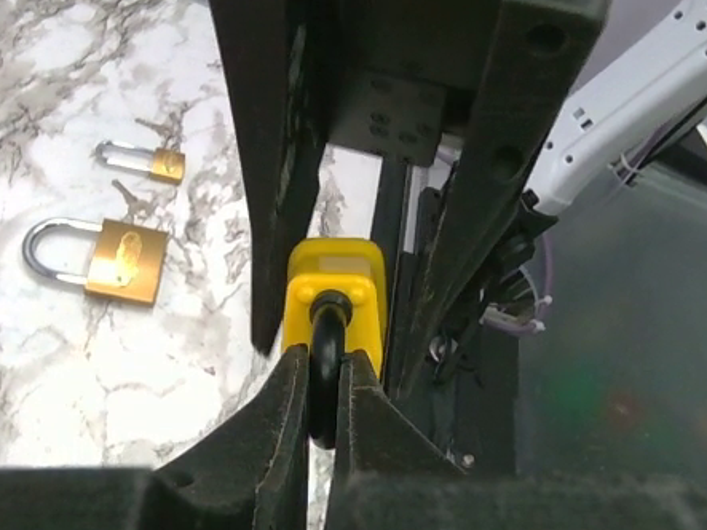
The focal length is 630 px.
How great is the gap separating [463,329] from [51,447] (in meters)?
0.349

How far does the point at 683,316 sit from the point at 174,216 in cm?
57.2

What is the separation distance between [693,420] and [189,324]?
51.2 centimetres

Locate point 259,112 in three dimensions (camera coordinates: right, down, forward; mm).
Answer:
(-24, -39, 162)

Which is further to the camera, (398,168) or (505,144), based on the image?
(398,168)

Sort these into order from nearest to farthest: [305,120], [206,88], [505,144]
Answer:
[505,144] < [305,120] < [206,88]

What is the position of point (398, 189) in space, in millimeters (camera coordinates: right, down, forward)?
(47, -79, 655)

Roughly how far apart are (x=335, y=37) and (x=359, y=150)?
5.5 cm

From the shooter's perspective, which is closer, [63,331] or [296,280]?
[296,280]

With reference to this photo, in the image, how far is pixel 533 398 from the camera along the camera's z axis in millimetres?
571

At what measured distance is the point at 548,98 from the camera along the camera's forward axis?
140 mm

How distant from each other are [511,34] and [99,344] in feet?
1.317

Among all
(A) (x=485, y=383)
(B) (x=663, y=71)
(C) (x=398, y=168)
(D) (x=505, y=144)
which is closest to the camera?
(D) (x=505, y=144)

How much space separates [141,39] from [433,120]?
0.534 metres

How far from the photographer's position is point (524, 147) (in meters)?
0.151

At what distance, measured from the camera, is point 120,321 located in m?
0.467

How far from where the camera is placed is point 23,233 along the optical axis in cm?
47.6

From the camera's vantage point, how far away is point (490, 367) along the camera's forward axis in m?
0.568

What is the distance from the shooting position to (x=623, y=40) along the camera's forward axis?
70.9 cm

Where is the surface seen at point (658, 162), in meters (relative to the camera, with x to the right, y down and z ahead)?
(0.423, -0.143, 0.865)

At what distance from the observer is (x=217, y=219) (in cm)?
54.9

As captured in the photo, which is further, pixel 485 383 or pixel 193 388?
pixel 485 383

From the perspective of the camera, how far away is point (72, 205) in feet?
1.655
